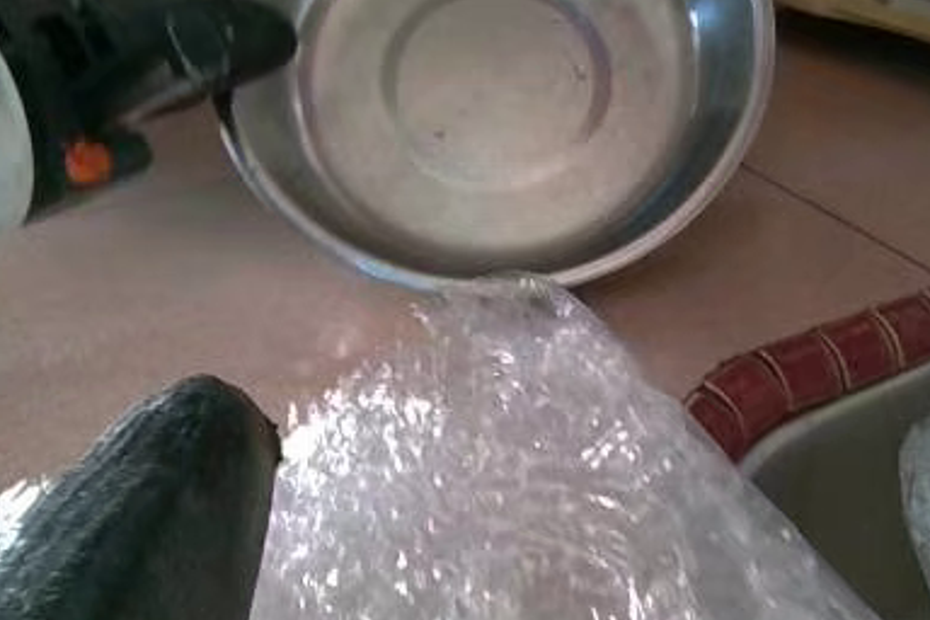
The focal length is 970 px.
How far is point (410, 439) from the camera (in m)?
0.194
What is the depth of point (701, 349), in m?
0.260
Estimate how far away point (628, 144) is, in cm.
29.3
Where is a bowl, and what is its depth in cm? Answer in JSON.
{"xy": [526, 85], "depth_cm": 29.7}
